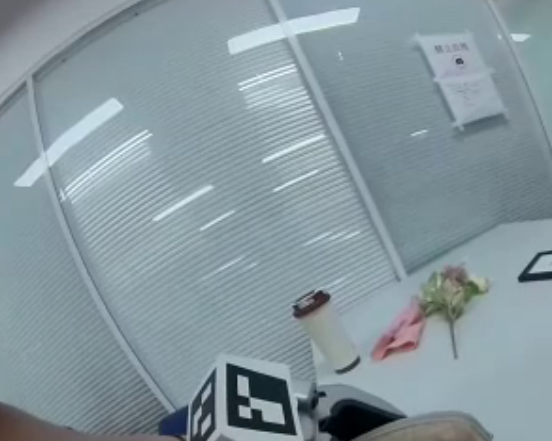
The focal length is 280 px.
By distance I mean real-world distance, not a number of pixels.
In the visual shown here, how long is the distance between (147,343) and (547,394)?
49.83 inches

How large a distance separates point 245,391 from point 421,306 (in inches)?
21.31

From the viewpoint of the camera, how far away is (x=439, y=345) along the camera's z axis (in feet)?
1.416

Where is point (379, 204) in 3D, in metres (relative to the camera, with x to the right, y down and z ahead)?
(0.397, -0.077, 1.112)

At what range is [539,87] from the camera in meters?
1.134

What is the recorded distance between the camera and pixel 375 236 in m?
1.089

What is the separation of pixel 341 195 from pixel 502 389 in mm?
935

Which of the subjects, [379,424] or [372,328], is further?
[372,328]

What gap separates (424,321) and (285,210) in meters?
0.688

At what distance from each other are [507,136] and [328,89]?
87.0cm

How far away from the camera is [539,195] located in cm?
105.9

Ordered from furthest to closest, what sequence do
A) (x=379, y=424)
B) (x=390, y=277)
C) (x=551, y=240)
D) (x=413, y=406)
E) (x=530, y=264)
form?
(x=390, y=277) > (x=551, y=240) > (x=530, y=264) > (x=413, y=406) > (x=379, y=424)

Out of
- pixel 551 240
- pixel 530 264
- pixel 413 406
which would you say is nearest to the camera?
pixel 413 406

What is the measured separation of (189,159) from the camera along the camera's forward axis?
1.176 metres

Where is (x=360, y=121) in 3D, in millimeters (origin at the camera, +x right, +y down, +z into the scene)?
(311, -410, 1155)

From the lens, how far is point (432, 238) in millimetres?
1078

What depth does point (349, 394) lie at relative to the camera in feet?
0.801

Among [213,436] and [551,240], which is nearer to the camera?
[213,436]

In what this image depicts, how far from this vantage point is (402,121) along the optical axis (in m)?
1.146

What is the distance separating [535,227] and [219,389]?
110.1cm

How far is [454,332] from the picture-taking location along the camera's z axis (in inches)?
17.39

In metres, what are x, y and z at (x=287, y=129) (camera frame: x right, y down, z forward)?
(0.030, -0.348, 1.164)

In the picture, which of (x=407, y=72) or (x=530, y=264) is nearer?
(x=530, y=264)
